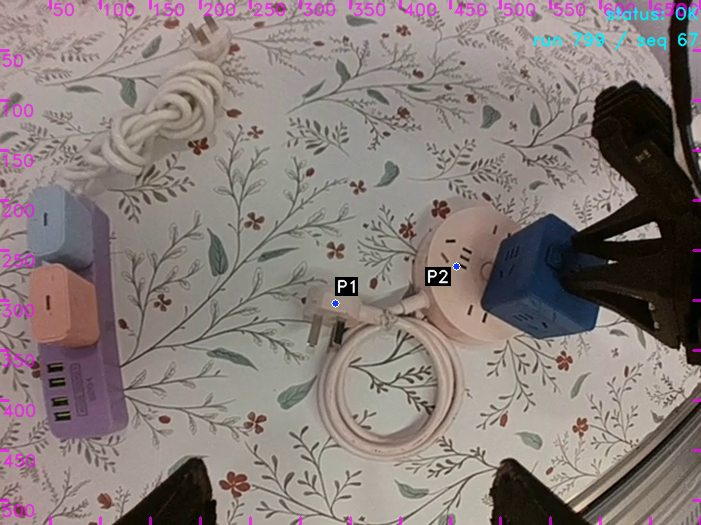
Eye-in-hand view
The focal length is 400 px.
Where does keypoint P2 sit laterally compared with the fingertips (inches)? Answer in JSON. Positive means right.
{"right_in": 2.9}
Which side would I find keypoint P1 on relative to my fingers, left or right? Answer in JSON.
{"answer": "left"}
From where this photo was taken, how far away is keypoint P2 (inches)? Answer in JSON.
{"answer_in": 10.8}
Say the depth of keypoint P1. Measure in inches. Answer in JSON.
{"answer_in": 9.7}
